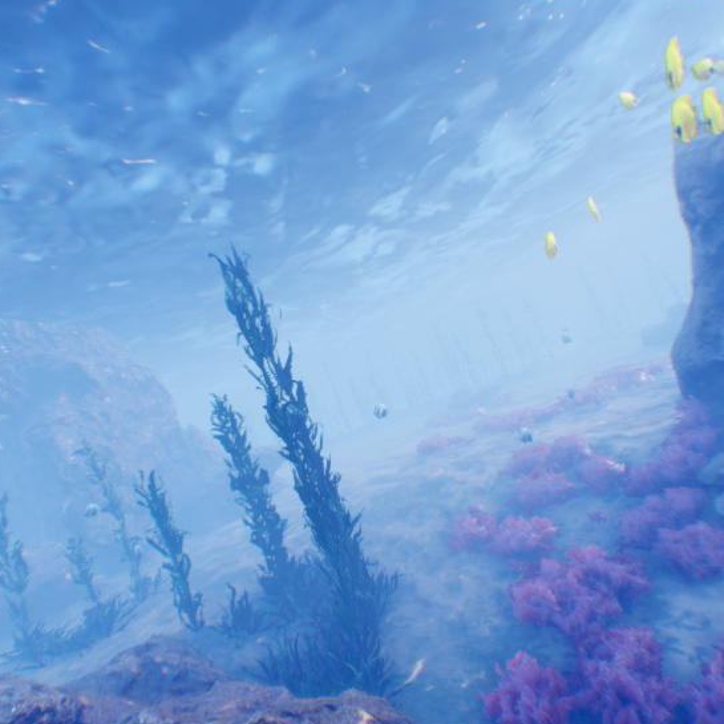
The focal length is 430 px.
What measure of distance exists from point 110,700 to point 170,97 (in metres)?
13.0

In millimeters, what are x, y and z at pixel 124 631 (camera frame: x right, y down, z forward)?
(-6523, 7383, 11113)

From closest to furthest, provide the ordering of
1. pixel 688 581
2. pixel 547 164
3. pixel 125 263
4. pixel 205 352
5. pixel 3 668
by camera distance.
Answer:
pixel 688 581
pixel 3 668
pixel 125 263
pixel 547 164
pixel 205 352

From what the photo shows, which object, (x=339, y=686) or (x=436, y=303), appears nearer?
(x=339, y=686)

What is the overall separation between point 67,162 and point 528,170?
23.7 meters

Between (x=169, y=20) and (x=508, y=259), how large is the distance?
4777cm

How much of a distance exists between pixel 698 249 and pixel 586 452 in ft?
19.8

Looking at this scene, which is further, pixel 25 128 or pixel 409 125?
pixel 409 125

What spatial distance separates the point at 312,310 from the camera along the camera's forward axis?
39.5 meters

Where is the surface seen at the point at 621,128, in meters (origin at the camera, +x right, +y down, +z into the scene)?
(14.49, -13.12, 25.07)

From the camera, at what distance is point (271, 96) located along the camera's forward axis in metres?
12.4

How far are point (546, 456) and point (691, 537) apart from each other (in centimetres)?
554

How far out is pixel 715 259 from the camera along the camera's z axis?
9372mm

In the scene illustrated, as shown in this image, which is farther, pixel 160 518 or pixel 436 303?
pixel 436 303

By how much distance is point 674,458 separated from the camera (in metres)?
10.1

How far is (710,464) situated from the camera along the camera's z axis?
29.4ft

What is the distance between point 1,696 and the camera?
17.1 ft

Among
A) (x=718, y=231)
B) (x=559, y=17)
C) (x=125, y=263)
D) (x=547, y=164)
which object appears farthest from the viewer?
(x=547, y=164)

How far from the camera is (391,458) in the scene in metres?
22.7

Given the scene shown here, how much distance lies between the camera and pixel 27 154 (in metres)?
10.9

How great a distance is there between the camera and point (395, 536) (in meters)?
12.9

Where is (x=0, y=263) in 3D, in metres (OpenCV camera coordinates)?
(-13.10, -3.54, 14.81)

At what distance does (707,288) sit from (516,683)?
887 centimetres
